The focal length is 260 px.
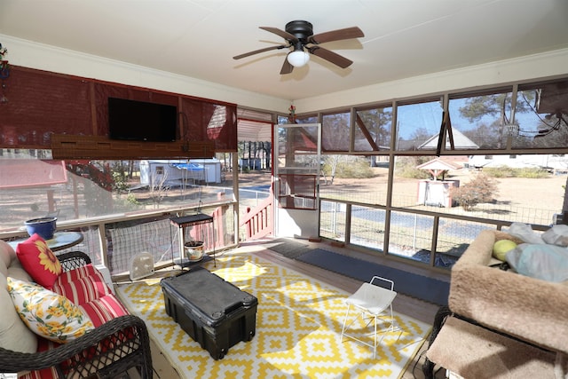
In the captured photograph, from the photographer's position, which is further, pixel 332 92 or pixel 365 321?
pixel 332 92

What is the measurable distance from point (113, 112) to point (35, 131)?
0.72m

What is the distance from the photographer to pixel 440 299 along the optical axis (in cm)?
294

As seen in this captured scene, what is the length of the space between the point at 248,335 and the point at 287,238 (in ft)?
9.35

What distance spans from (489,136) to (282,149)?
306cm

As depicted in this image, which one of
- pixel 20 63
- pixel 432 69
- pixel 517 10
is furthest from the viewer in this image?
pixel 432 69

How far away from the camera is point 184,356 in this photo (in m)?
2.09

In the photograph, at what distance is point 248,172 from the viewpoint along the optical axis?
19.5 ft

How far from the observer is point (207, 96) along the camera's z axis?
12.6 feet

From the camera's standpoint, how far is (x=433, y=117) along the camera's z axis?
358 centimetres

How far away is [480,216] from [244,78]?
3.65 metres

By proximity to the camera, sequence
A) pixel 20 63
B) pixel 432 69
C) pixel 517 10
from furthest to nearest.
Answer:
pixel 432 69
pixel 20 63
pixel 517 10

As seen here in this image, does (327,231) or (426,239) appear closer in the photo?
(426,239)

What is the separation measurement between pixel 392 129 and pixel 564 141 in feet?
5.97

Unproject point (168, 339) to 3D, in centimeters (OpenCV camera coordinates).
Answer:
(-102, 132, 227)

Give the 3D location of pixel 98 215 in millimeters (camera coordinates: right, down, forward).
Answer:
(-2262, 315, 3154)

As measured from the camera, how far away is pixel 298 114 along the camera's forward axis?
16.4 ft

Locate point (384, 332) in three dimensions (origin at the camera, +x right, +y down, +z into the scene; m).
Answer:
(0.93, 1.32, 2.38)

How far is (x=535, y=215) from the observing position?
3053mm

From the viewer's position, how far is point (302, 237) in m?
5.02

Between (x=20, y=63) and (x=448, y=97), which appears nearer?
(x=20, y=63)

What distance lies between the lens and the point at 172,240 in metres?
3.79

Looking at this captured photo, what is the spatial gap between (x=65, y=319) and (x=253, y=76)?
320 cm
